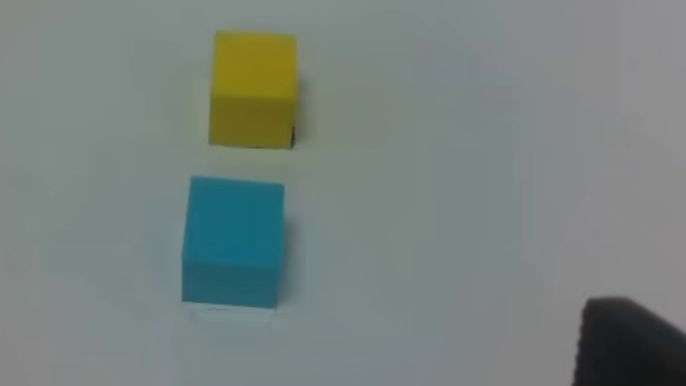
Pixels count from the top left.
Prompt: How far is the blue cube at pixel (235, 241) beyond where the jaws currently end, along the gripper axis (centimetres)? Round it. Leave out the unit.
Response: 22

